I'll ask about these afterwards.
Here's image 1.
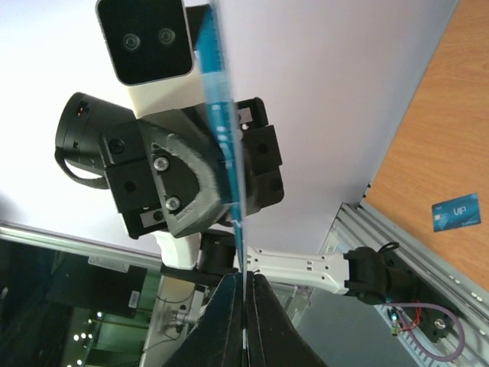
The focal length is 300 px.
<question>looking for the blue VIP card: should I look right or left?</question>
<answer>Right</answer>
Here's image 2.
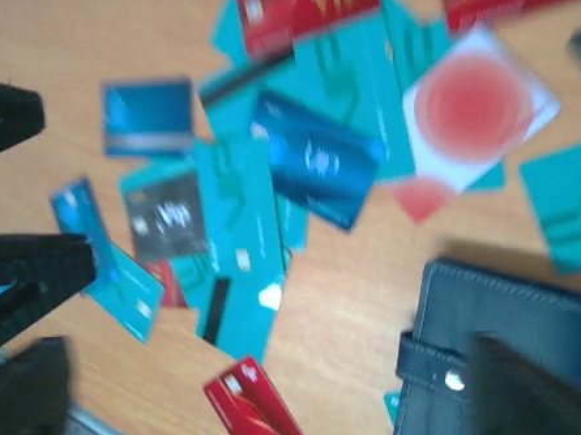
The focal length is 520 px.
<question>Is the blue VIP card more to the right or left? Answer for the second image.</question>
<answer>Left</answer>
